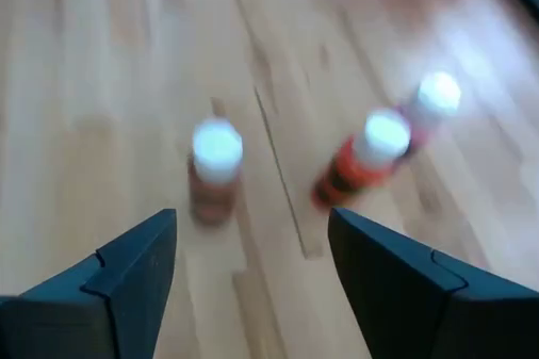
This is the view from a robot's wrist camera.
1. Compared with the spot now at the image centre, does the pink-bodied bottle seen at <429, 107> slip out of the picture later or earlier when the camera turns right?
later
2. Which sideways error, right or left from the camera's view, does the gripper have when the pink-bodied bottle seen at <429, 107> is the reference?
left
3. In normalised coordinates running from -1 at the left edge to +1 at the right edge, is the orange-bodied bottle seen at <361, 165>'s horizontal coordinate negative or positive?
positive
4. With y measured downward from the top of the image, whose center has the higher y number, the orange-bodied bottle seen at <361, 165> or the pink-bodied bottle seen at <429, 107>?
the orange-bodied bottle
